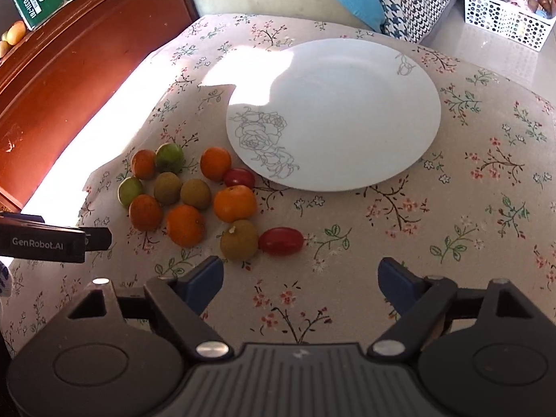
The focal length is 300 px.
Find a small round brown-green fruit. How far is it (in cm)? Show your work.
Position in the image: (240, 239)
Edge pixels: (239, 220), (239, 260)
Size in the image = 260 − 220 = 40 px
Physical size ≈ 2.8 cm
Distance = focal length × physical size ÷ size in the image = 300 × 2.8 ÷ 40 = 21.0 cm
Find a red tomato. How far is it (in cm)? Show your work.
Position in the image: (278, 240)
Edge pixels: (258, 241), (303, 241)
Size in the image = 303 − 258 = 45 px
Physical size ≈ 3.2 cm
Distance = focal length × physical size ÷ size in the image = 300 × 3.2 ÷ 45 = 21.3 cm
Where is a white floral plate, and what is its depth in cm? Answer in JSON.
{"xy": [334, 113], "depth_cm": 27.5}
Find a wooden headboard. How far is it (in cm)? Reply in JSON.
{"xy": [52, 82], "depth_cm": 28.6}
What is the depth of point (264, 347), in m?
0.057
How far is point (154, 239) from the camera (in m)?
0.240
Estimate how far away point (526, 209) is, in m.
0.200
